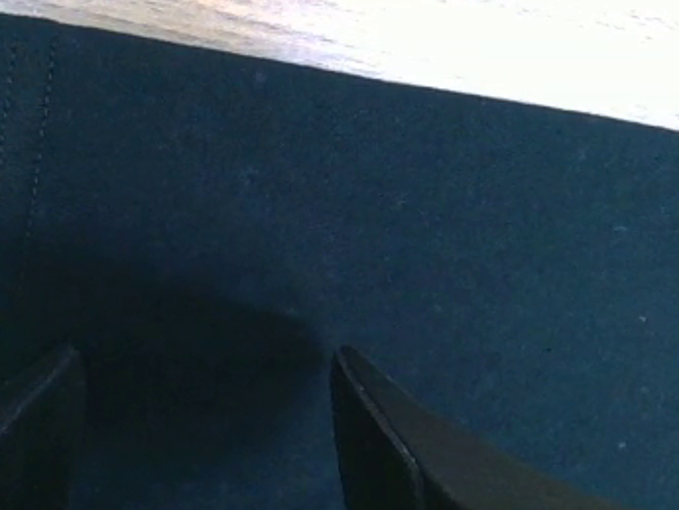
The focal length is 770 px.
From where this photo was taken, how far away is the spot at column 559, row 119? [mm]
168 mm
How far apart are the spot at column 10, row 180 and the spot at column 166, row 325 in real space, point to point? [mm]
41 mm
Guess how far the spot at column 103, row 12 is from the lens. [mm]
136 mm
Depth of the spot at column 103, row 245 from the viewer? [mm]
144 mm
